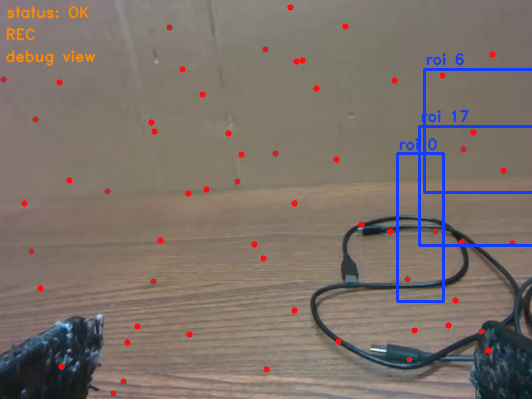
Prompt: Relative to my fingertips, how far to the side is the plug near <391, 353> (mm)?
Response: Right 79 mm.

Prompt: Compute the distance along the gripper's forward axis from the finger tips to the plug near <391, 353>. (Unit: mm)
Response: 157 mm.

